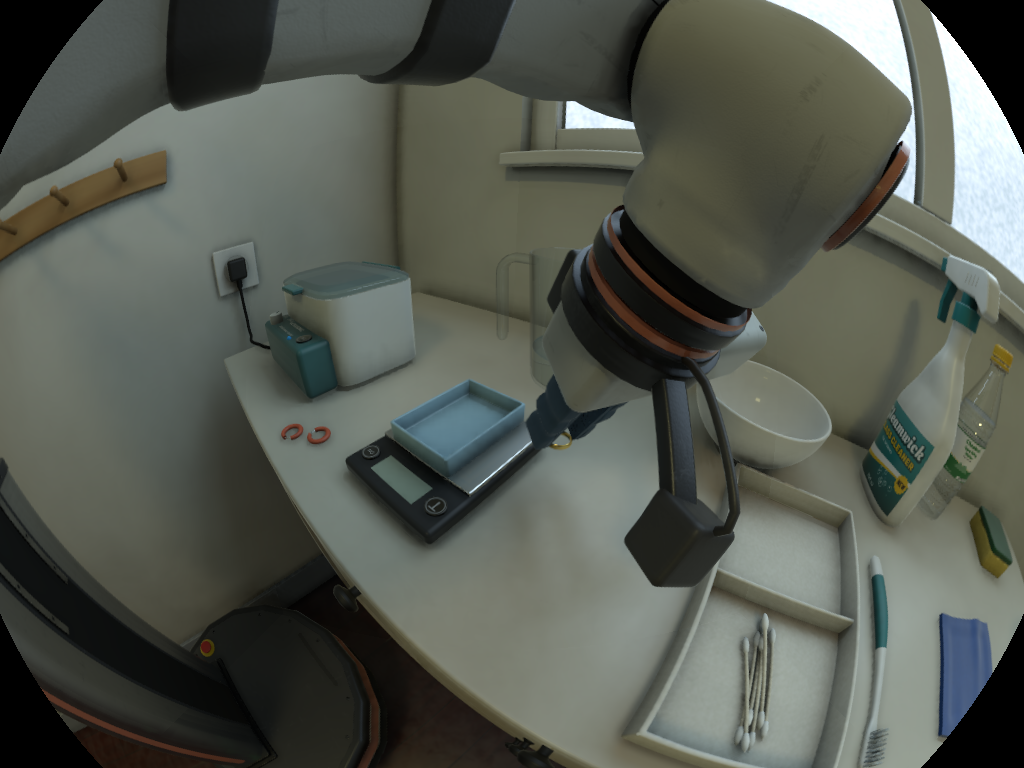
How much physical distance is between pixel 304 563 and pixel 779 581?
1082mm

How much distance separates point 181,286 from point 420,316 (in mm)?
465

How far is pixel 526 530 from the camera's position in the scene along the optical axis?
0.706 ft

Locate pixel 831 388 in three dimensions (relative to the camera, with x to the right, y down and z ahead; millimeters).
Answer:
(419, 6, 303)

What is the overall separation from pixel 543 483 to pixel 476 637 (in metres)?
0.131

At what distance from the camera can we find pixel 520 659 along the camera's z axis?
0.137 m

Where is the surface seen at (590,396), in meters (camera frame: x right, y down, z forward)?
(0.031, 0.005, 0.131)

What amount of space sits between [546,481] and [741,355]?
0.169 meters

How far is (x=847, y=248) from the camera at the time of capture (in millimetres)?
233

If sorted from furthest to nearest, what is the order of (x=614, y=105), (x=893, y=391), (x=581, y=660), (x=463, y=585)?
1. (x=893, y=391)
2. (x=463, y=585)
3. (x=581, y=660)
4. (x=614, y=105)

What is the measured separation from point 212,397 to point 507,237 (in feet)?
2.115

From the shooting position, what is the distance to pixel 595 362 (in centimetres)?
11.9

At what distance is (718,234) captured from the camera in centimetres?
6.6

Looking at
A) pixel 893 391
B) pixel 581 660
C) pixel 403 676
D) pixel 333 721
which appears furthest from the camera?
pixel 403 676

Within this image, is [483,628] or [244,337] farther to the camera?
[244,337]

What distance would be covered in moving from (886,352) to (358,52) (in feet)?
1.750

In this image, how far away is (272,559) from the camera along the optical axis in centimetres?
67.3

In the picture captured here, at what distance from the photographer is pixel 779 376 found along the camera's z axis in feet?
0.963

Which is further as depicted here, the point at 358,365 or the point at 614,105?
the point at 358,365

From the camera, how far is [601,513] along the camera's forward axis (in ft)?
0.750

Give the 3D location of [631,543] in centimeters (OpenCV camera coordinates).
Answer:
(3.8, 5.1, 9.5)

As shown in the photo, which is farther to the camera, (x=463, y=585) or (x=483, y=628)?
(x=463, y=585)

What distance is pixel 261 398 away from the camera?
0.331 m
